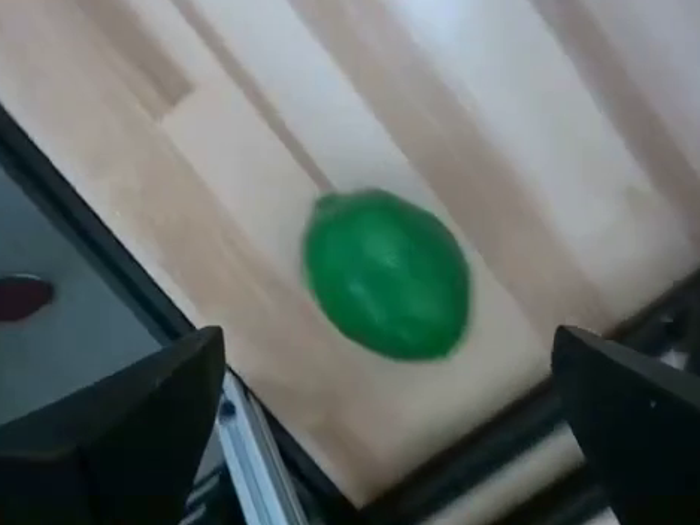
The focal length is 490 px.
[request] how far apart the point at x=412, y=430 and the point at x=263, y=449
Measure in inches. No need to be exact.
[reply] Close to 3 in.
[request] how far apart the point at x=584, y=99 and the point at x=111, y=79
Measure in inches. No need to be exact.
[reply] Close to 9 in.
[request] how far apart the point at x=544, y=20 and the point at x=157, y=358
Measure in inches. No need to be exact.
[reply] Close to 9 in.
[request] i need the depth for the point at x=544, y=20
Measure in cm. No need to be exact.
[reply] That's 24 cm.
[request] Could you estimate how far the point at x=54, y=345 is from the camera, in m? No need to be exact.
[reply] It's about 1.06 m away.
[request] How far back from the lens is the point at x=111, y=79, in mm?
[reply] The camera is 237 mm from the point at x=111, y=79.
